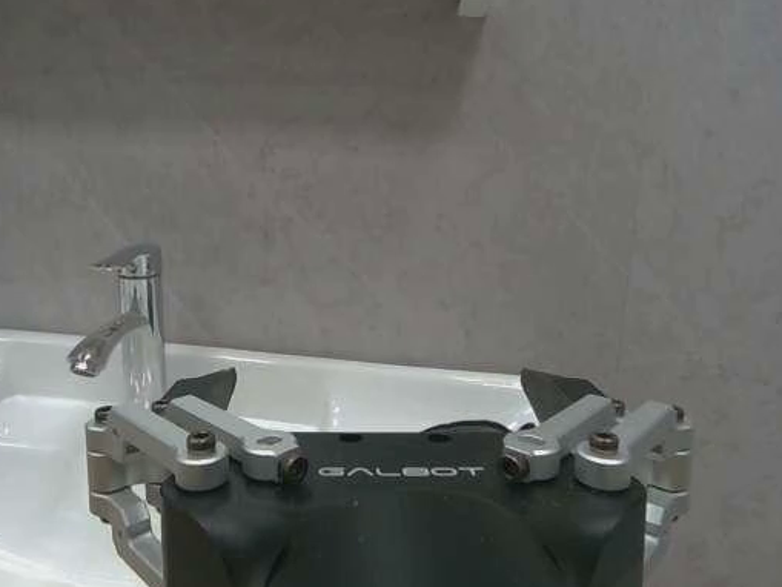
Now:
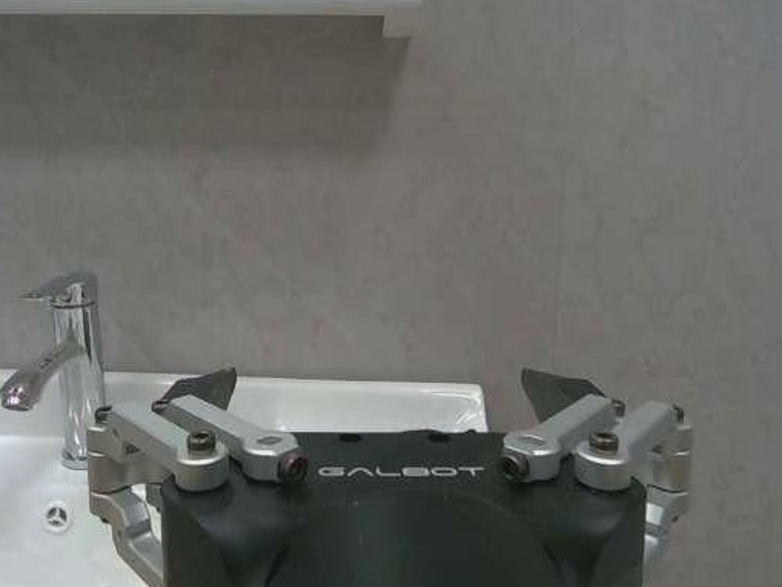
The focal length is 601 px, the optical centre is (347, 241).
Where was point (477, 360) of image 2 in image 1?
[537, 351]
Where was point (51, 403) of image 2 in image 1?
[115, 370]
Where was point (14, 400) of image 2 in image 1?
[82, 366]
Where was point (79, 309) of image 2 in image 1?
[143, 280]
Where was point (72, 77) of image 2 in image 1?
[144, 50]
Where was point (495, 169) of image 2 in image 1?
[568, 156]
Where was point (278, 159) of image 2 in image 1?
[344, 138]
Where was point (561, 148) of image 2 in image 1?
[640, 136]
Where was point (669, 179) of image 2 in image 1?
[756, 172]
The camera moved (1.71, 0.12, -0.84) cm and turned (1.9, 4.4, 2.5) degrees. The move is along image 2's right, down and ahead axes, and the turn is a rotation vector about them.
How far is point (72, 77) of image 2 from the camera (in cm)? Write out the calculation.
Same point in image 1: (144, 50)
Lens distortion: small
Corrected for the turn = (144, 50) rotated by (-1.9, -4.4, -2.5) degrees = (85, 77)
Disparity in x = 85 - 72 = 13 px
Pixels from centre = 85 - 347 = -262 px
Depth = (focal length * move right - pixels from centre * move ahead) / disparity = (601 * 1.71 - (-262) * (-0.84)) / 13 = (1027.71 - 220.08) / 13 = 807.63 / 13 = 62.1 cm
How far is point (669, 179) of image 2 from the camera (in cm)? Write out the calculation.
Same point in image 1: (756, 172)
Lens distortion: too large to triangulate
Depth by eye: about 62.0 cm
